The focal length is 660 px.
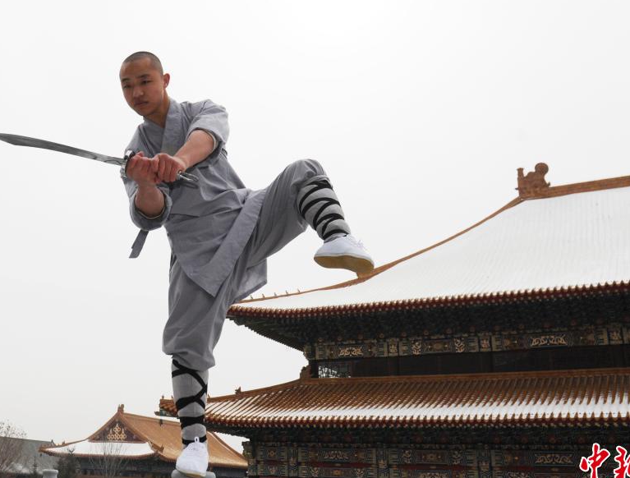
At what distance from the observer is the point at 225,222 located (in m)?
2.63

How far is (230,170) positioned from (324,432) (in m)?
10.3

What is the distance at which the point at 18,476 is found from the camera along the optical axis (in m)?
31.9

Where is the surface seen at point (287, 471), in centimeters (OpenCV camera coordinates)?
(-53, 454, 1306)

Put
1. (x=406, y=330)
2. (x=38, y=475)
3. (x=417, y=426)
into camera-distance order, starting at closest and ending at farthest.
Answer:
1. (x=417, y=426)
2. (x=406, y=330)
3. (x=38, y=475)

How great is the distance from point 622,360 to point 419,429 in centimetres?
376

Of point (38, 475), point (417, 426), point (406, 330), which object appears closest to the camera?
point (417, 426)

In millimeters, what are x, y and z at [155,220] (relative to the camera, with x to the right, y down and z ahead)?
(-591, -69, 2480)

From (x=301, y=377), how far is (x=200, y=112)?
38.5ft

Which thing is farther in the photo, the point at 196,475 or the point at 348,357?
the point at 348,357

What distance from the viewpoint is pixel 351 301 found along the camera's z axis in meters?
13.1

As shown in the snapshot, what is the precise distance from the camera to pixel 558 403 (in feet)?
34.9

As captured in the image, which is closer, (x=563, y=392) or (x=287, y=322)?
(x=563, y=392)

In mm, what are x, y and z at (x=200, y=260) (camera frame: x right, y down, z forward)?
(-442, 84, 2590)

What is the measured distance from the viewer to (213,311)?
2605mm

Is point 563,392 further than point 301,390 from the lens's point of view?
No

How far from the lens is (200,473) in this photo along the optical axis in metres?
2.50

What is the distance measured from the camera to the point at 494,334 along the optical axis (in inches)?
491

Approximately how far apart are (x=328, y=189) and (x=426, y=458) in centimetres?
1065

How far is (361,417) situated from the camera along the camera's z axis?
11.4 m

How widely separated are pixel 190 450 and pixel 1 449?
32.7 meters

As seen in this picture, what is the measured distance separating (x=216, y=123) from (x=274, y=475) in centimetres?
1177

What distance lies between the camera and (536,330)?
12191 mm
